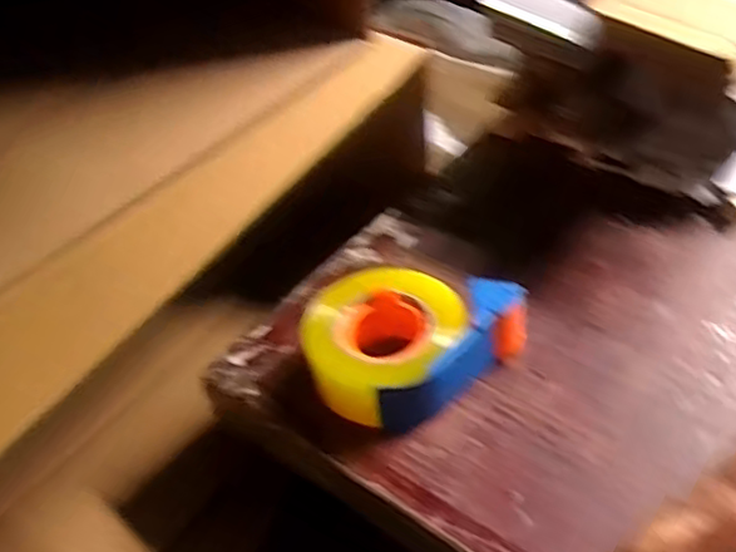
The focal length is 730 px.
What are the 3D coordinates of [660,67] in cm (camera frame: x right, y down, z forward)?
(27.0, -19.1, 66.9)

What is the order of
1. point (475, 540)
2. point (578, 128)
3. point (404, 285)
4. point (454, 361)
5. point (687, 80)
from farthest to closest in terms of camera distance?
point (578, 128), point (687, 80), point (404, 285), point (454, 361), point (475, 540)

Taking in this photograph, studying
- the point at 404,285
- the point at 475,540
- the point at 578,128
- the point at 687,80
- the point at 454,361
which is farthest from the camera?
the point at 578,128

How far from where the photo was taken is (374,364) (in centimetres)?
52.7

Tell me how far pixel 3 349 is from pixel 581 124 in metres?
0.552

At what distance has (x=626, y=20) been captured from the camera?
647 mm

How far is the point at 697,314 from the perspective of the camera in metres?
0.611

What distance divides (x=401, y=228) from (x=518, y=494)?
0.302 meters

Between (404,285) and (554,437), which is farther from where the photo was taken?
(404,285)

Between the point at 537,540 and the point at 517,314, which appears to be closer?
the point at 537,540

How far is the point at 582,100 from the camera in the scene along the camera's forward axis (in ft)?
2.362

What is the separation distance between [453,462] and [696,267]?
303mm

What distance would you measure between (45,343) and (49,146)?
17.7cm

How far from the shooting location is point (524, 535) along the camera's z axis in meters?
0.486

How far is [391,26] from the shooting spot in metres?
1.347

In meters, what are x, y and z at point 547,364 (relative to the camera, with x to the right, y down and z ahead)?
(0.149, 0.073, 0.587)

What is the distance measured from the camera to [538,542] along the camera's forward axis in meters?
0.481

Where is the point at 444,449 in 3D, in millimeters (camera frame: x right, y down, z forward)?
(59, 133, 542)

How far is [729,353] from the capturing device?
574mm

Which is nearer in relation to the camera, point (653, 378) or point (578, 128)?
point (653, 378)

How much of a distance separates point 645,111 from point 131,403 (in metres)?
0.565

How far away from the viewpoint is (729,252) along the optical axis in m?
0.660

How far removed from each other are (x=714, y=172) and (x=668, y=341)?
20.6 cm
